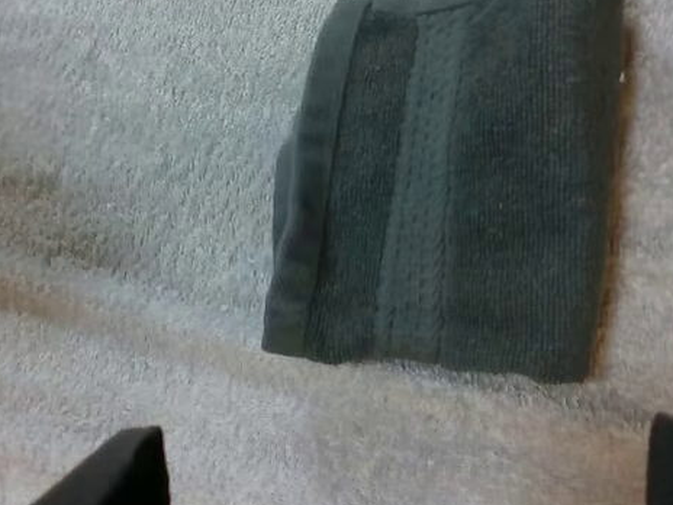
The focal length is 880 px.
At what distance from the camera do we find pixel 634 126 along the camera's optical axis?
1.140 ft

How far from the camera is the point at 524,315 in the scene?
1.050 feet

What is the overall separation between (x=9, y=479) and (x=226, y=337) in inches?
4.99

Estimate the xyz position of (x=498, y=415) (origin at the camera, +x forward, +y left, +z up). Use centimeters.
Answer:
(34.5, -6.3, -6.4)

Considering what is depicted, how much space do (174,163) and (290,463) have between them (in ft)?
0.50

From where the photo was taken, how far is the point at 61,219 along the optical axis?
0.44m

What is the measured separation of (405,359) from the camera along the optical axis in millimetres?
348

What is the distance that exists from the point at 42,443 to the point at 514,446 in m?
0.22

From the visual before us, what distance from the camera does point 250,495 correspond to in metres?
0.38

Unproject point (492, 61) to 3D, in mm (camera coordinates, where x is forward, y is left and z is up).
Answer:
(336, -60, 73)

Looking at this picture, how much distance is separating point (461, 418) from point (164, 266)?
6.18 inches

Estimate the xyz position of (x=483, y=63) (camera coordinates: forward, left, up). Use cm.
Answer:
(33.8, -5.7, 7.3)

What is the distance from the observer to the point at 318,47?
0.37 metres

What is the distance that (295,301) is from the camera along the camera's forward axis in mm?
349

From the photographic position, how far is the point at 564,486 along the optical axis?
13.02 inches

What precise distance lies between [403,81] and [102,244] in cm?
17.2

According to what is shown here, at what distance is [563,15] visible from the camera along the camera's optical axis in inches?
12.74

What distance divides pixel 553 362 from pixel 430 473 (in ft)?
0.23
